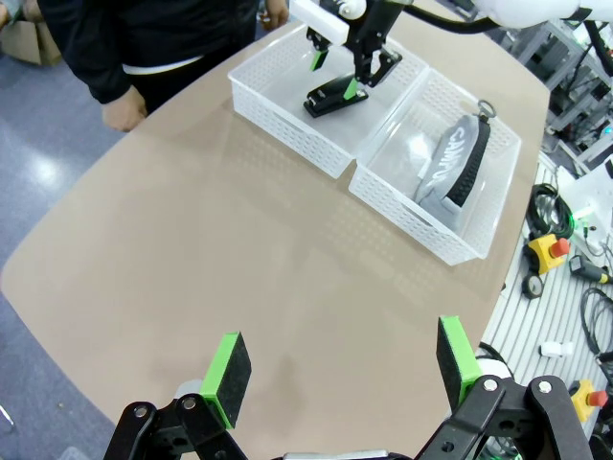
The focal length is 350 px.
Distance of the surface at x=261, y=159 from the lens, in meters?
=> ~0.49 m
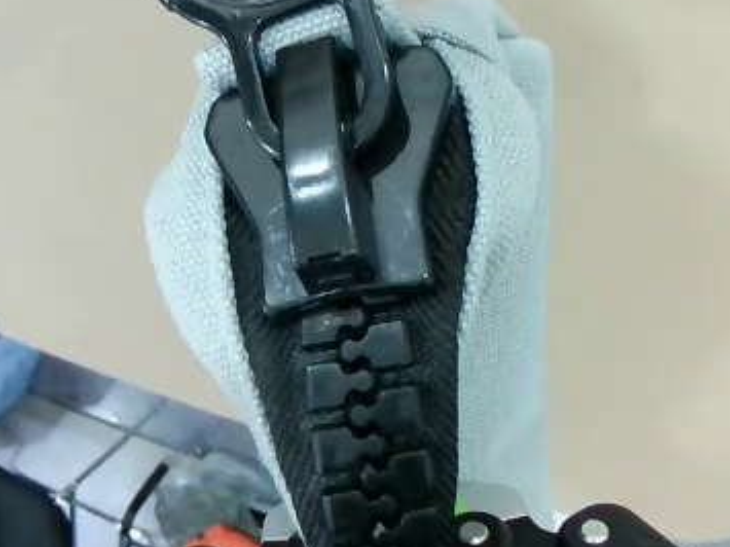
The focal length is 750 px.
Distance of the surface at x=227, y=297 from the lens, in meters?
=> ~0.10 m
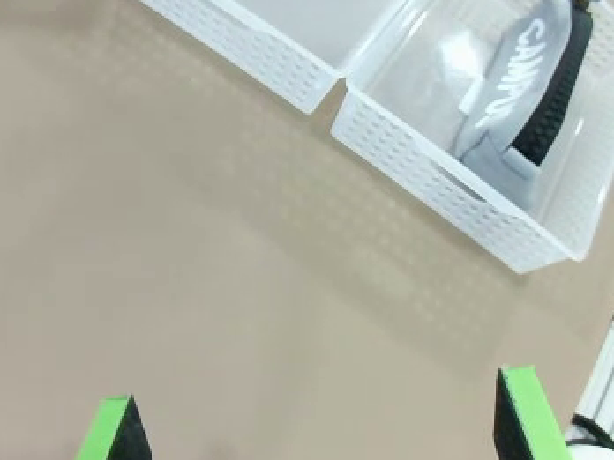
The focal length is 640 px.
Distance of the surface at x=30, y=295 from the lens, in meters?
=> ~0.39 m
